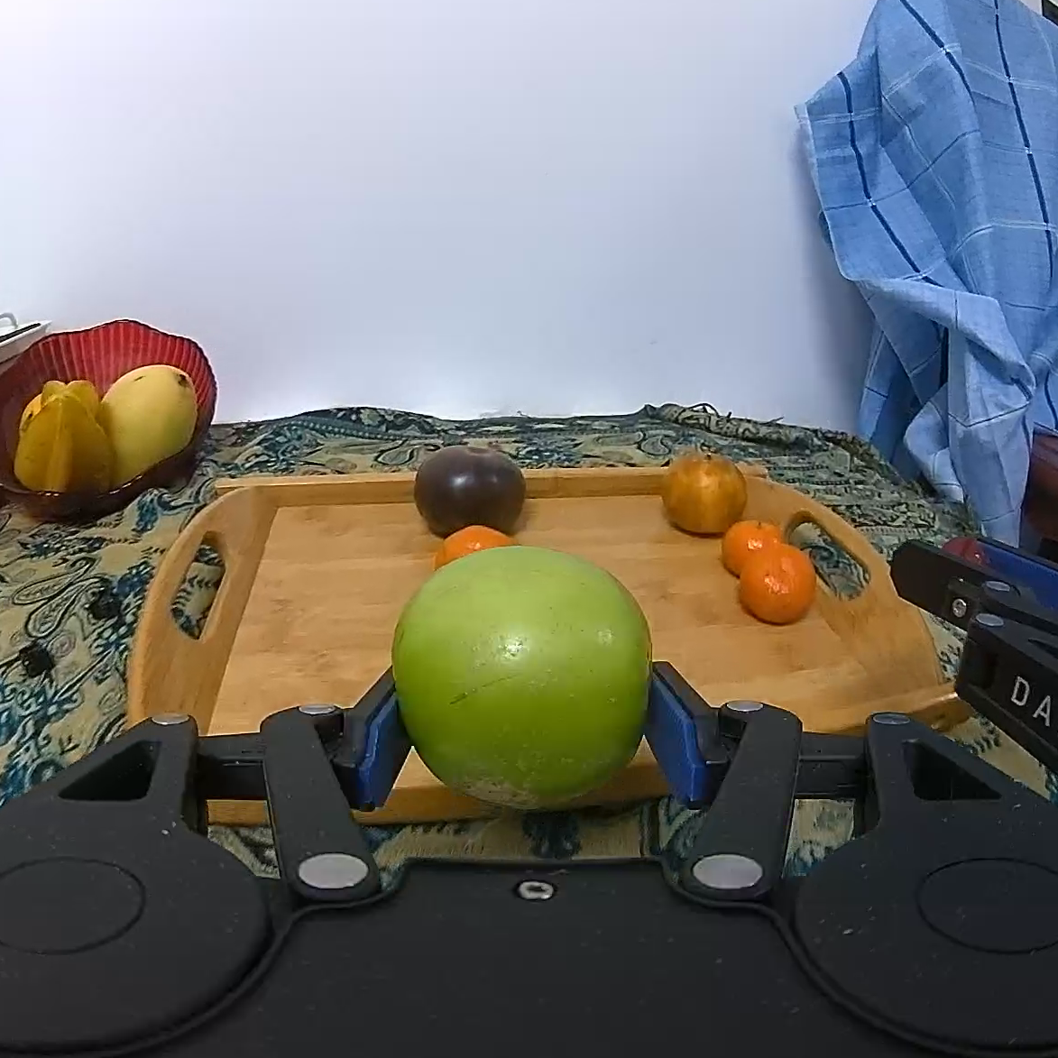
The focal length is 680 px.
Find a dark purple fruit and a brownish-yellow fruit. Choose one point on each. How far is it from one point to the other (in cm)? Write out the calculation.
Dark purple fruit: pixel (469, 488), depth ~ 37.5 cm
Brownish-yellow fruit: pixel (703, 491), depth ~ 39.0 cm
Offset in the image plane ~ 13.6 cm
Depth offset = 39.0 - 37.5 = 1.5 cm
Distance = sqrt(offset in the image plane**2 + depth offset**2) = sqrt(13.6**2 + 1.5**2) = 13.7 cm
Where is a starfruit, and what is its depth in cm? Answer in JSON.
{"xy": [61, 446], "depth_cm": 38.2}
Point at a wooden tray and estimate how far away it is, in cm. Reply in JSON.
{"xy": [322, 602], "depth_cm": 32.7}
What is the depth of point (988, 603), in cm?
14.5
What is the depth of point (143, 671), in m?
0.23
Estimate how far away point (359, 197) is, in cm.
62.1
